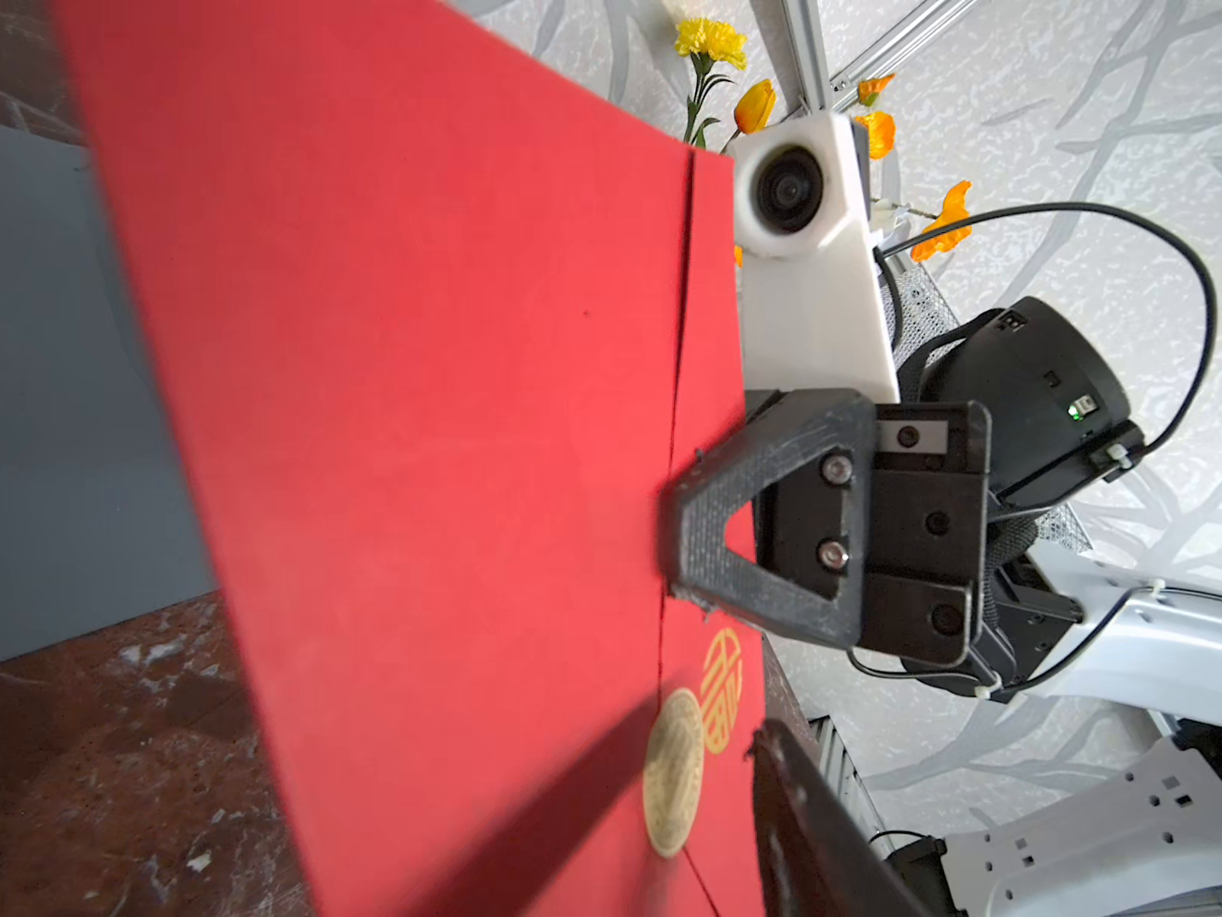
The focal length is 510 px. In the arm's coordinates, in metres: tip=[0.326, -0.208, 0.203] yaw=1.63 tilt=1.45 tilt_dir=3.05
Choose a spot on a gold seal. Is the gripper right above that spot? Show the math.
Gold seal: pixel (675, 743)
Going straight down, the gripper lands at: (639, 747)
Offset right in the image ≈ 0.004 m
Offset up in the image ≈ 0.001 m
Image right, in the arm's axes = (cos(yaw), sin(yaw)) = (cos(1.63), sin(1.63)) = (-0.059, 0.998)
Image up, in the arm's axes = (-sin(yaw), cos(yaw)) = (-0.998, -0.059)
Move = offset right · image right + offset up · image up = 0.004 · (-0.059, 0.998) + 0.001 · (-0.998, -0.059) = (-0.001, 0.004) m
Goal = tip + move = (0.326, -0.208) + (-0.001, 0.004) = (0.325, -0.204) m
Distance to move = √((-0.001)² + 0.004²) = 0.004 m
Lined up (within 0.02 m)? 0.004 < 0.02, so yes
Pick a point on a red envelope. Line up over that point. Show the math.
Red envelope: pixel (431, 265)
Going straight down, the gripper lands at: (639, 747)
Offset right in the image ≈ -0.076 m
Offset up in the image ≈ 0.004 m
Image right, in the arm's axes = (cos(yaw), sin(yaw)) = (cos(1.63), sin(1.63)) = (-0.059, 0.998)
Image up, in the arm's axes = (-sin(yaw), cos(yaw)) = (-0.998, -0.059)
Move = offset right · image right + offset up · image up = -0.076 · (-0.059, 0.998) + 0.004 · (-0.998, -0.059) = (0.000, -0.076) m
Goal = tip + move = (0.326, -0.208) + (0.000, -0.076) = (0.326, -0.284) m
Distance to move = √(0.000² + (-0.076)²) = 0.076 m
Lined up already (within 0.02 m)? 0.076 ≥ 0.02, so no
